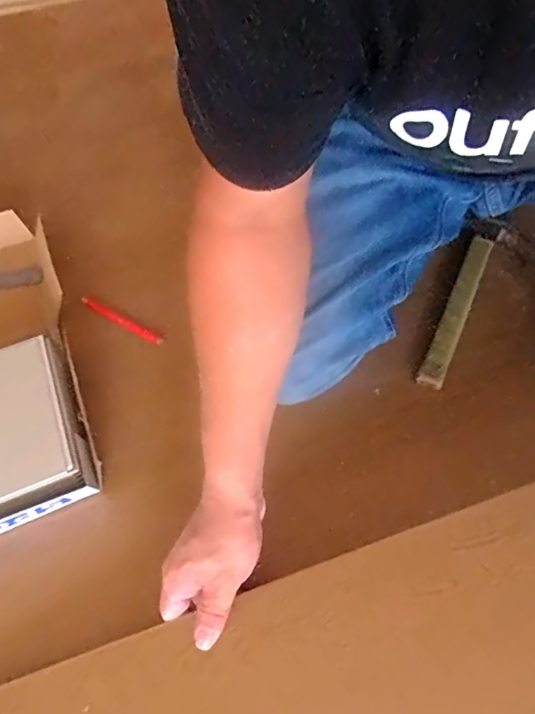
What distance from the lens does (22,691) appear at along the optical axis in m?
0.422

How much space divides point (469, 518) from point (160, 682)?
11.38 inches

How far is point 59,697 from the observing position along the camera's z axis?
415 millimetres

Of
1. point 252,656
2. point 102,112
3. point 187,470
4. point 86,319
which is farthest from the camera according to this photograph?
point 102,112

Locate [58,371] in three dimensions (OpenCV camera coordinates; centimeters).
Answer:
(-23.3, 1.6, 57.3)

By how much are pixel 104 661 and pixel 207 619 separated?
0.317 feet

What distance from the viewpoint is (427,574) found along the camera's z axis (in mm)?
425

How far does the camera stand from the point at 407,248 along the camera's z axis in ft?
1.660

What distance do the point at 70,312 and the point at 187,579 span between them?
0.397 metres

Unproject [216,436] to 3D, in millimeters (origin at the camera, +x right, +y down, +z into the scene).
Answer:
(-41, 65, 422)

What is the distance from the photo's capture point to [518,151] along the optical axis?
27.9cm

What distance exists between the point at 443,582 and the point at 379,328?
0.236 metres

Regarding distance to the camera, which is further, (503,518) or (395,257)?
(395,257)

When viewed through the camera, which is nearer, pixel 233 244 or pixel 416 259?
pixel 233 244

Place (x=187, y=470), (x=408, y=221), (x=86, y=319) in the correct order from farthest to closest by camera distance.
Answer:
(x=86, y=319) → (x=187, y=470) → (x=408, y=221)

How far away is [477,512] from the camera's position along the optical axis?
444 mm

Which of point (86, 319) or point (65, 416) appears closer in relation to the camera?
point (65, 416)

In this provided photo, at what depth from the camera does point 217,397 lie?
1.394ft

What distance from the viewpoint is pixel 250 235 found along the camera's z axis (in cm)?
41.7

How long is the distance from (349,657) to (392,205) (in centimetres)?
39.6

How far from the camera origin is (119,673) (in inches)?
16.46

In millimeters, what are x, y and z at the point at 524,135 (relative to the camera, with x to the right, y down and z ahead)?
(132, -114, 264)

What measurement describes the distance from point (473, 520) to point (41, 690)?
1.263ft
